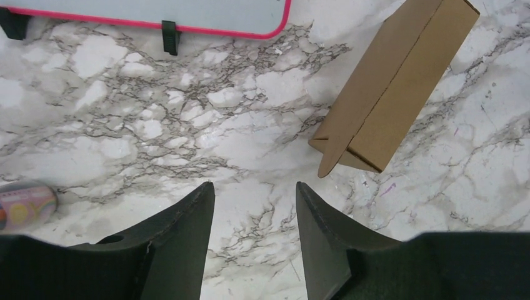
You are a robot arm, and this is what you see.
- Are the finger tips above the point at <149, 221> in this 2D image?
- yes
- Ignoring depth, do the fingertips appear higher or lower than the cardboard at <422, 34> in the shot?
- lower
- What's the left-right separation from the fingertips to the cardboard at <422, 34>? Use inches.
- right 5.7 in
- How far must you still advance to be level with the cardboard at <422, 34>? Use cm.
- 14.8 cm
